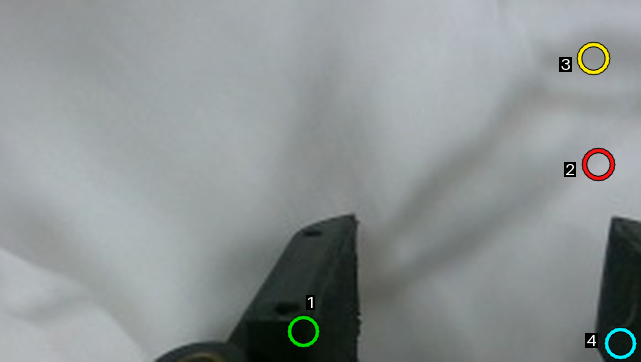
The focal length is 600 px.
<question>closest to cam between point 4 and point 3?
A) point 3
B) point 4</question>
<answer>B</answer>
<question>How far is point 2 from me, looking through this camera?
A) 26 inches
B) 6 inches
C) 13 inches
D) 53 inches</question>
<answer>B</answer>
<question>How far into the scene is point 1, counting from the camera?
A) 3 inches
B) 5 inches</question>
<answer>A</answer>
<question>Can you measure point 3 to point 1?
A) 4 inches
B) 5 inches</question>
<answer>B</answer>
